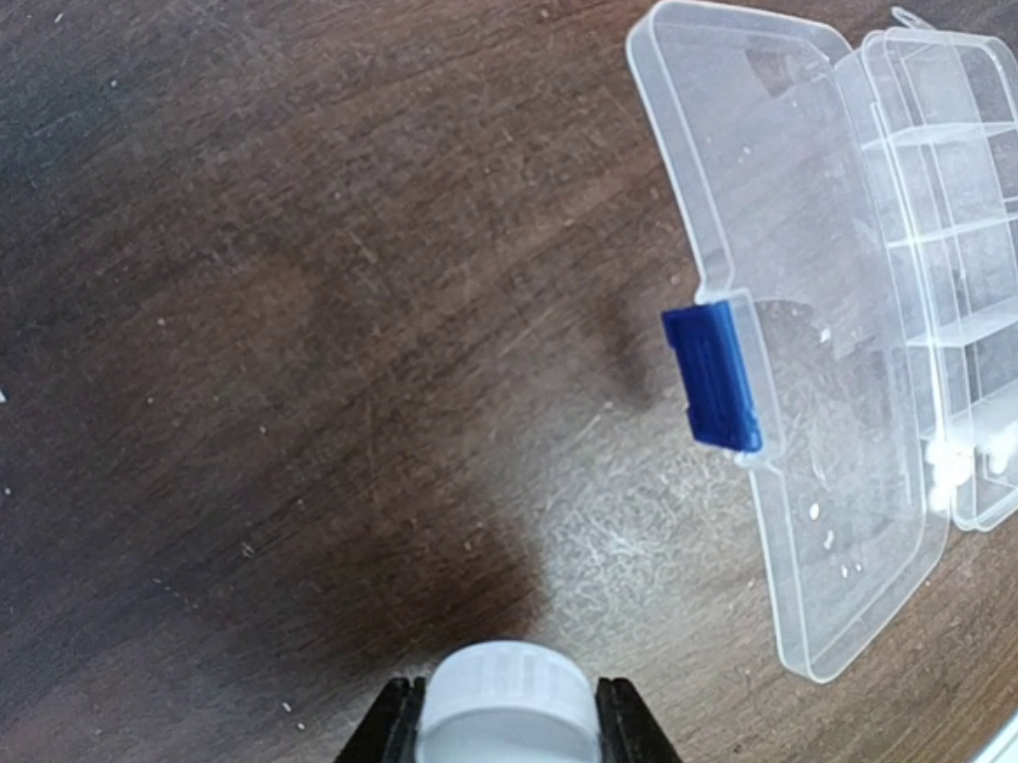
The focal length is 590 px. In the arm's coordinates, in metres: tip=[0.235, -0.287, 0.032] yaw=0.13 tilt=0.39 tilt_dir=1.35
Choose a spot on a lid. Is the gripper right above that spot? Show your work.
Lid: at (753, 93)
Spot straight below the gripper: (508, 709)
Error right in the picture ≈ 0.058 m
Error up in the picture ≈ 0.121 m
Picture right, in the arm's axes = (cos(yaw), sin(yaw)) = (cos(0.13), sin(0.13)) = (0.992, 0.130)
Picture up, in the arm's axes = (-sin(yaw), cos(yaw)) = (-0.130, 0.992)
Move = error right × picture right + error up × picture up = 0.058 × (0.992, 0.130) + 0.121 × (-0.130, 0.992) = (0.042, 0.128) m
Goal = tip + move = (0.235, -0.287) + (0.042, 0.128) = (0.277, -0.159) m
Distance to move = √(0.042² + 0.128²) = 0.135 m
Lined up (within 0.02 m)? 0.135 ≥ 0.02, so no
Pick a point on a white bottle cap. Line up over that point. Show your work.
White bottle cap: at (508, 737)
Spot straight below the gripper: (508, 709)
Error right in the picture ≈ -0.002 m
Error up in the picture ≈ 0.007 m (measured in the arm's xy plane; from this camera angle, the point appears below the landing spot)
Picture right, in the arm's axes = (cos(yaw), sin(yaw)) = (cos(0.13), sin(0.13)) = (0.992, 0.130)
Picture up, in the arm's axes = (-sin(yaw), cos(yaw)) = (-0.130, 0.992)
Move = error right × picture right + error up × picture up = -0.002 × (0.992, 0.130) + 0.007 × (-0.130, 0.992) = (-0.003, 0.007) m
Goal = tip + move = (0.235, -0.287) + (-0.003, 0.007) = (0.232, -0.280) m
Distance to move = √((-0.003)² + 0.007²) = 0.008 m
Lined up to begin with (within 0.02 m)? 0.008 < 0.02, so yes
